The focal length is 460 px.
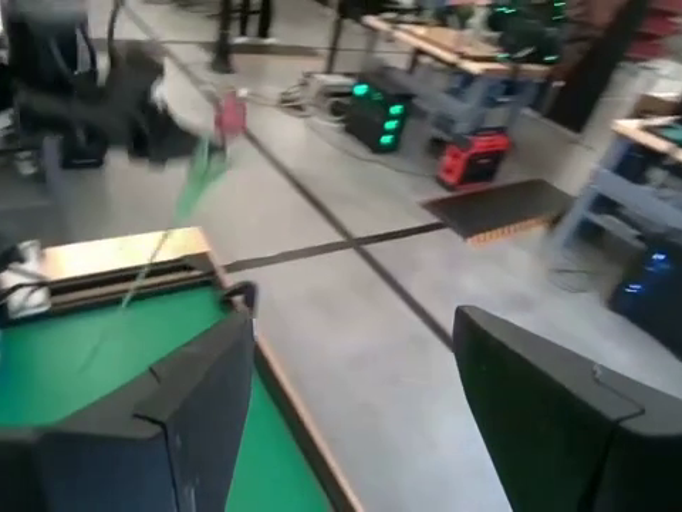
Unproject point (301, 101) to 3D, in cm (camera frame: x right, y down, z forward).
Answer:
(-35.2, -136.4, 405.6)

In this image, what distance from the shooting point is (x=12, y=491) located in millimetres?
34

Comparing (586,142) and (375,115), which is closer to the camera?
(375,115)

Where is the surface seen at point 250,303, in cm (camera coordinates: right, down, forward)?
(-17.2, 9.0, 86.5)

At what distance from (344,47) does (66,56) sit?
4.887 meters

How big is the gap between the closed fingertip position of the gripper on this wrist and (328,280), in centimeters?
216.6

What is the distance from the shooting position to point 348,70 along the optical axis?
15.145ft

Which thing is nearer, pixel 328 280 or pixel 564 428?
pixel 564 428

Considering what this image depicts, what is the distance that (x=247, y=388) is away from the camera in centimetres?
9.6

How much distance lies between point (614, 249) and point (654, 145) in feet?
2.988

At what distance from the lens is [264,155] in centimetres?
319.9

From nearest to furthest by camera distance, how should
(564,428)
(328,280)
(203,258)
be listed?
(564,428), (203,258), (328,280)

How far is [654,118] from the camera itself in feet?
8.703

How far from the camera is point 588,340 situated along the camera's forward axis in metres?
2.388

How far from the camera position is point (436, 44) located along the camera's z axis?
3.174m

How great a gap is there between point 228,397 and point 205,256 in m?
0.854

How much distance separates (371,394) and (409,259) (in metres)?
0.980

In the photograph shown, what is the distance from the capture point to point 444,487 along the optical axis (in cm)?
156.4

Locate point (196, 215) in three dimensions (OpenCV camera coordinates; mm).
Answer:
(-786, -221, 2454)

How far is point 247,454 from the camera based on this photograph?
0.622 meters

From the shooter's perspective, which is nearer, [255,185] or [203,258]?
[203,258]

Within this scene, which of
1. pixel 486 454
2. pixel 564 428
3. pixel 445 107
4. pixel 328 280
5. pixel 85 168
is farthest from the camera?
pixel 445 107

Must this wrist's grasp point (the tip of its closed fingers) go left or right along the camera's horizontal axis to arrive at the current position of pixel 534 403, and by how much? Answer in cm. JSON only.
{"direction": "right", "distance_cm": 3.0}

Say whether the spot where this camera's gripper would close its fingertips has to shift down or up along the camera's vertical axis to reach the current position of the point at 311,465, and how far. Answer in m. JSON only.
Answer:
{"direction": "down", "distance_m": 0.269}

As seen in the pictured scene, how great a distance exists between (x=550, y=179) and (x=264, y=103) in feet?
8.098

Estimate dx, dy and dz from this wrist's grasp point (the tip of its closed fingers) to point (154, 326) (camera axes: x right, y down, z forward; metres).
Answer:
(-0.316, 0.101, 0.644)

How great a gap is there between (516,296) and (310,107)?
243.7 centimetres
